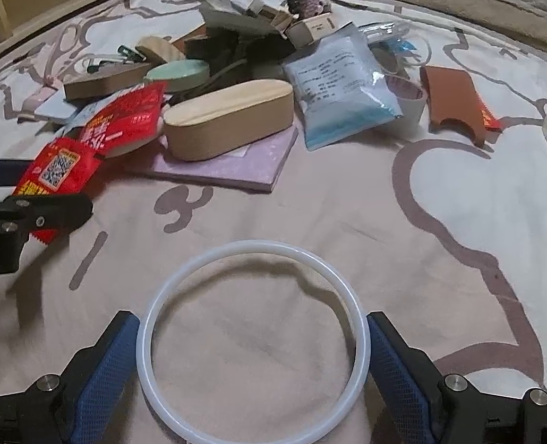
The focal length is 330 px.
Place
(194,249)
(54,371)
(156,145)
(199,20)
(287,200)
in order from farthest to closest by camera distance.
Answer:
(199,20) → (156,145) → (287,200) → (194,249) → (54,371)

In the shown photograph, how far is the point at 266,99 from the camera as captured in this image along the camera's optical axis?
0.186 m

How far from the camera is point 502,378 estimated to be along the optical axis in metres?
0.099

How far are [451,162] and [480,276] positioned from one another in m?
0.086

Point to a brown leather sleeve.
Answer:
(453,99)

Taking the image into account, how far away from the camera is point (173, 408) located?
9.9 cm

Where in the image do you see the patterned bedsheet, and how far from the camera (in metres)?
[435,235], 0.150 metres

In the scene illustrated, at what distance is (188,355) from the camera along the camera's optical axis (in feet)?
0.373

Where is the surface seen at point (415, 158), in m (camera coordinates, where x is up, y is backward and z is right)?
(0.040, -0.191, 0.090)

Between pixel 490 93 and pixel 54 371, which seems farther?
pixel 490 93

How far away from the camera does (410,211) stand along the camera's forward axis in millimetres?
162

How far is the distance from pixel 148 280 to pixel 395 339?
103 millimetres

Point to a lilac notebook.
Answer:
[228, 166]

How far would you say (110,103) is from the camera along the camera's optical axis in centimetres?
20.7

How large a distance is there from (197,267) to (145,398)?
57mm

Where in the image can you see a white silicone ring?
(254, 349)

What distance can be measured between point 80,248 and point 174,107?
100mm

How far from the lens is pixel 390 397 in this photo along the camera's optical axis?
0.084m

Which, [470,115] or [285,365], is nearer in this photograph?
[285,365]

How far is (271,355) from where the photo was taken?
114 mm

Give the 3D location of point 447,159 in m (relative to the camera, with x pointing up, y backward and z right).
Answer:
(0.041, -0.191, 0.114)
